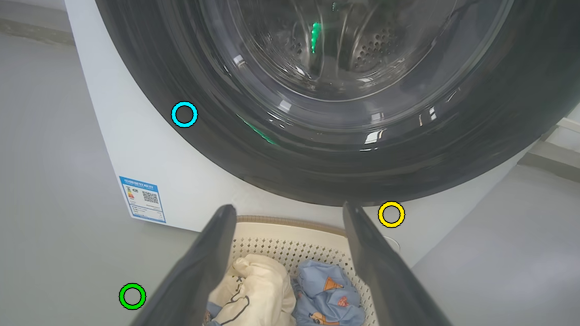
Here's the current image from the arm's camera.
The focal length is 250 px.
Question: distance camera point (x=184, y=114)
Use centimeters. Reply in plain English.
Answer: Around 30.9 cm.

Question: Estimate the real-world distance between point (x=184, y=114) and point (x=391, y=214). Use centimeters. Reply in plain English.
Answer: Roughly 34.8 cm.

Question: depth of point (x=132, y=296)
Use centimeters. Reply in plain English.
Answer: About 40.3 cm from the camera.

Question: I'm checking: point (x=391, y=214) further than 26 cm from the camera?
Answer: yes

